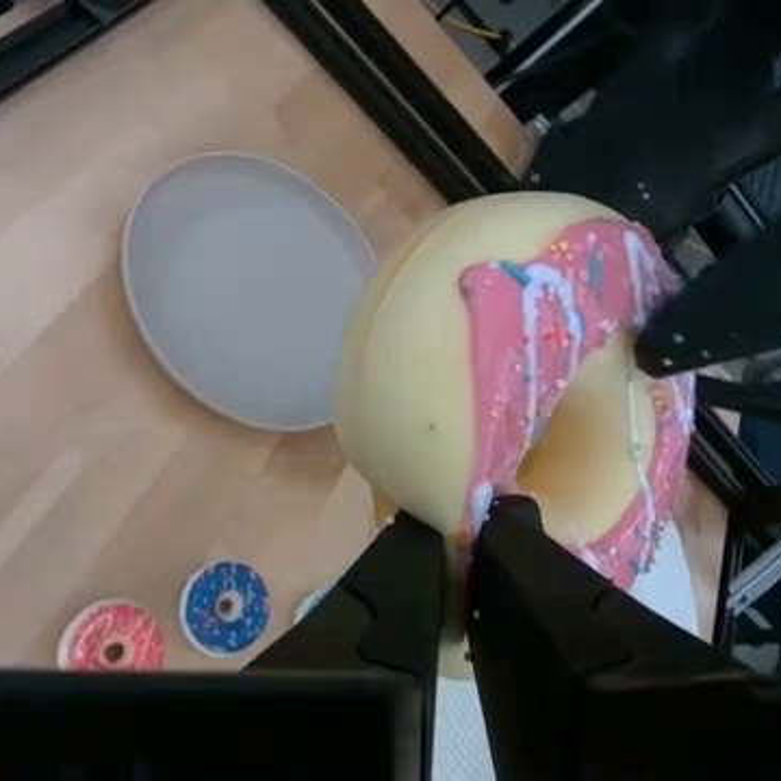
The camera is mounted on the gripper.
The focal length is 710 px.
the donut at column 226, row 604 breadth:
46 mm
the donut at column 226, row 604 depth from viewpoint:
373 mm
